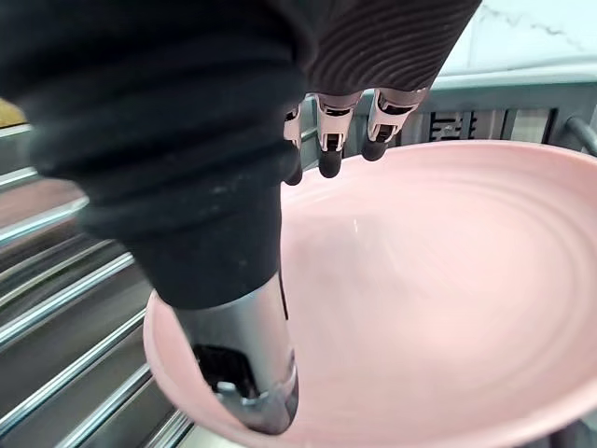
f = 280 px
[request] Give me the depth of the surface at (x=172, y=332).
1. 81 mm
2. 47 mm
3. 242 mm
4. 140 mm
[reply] 4
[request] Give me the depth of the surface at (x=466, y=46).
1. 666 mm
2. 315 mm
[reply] 2
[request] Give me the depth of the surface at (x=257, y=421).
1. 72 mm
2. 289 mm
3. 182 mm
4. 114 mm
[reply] 1
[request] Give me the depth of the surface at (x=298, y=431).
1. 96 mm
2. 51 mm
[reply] 1
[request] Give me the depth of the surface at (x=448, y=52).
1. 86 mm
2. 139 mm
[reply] 1
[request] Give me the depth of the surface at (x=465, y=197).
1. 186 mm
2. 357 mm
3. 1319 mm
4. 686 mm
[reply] 1
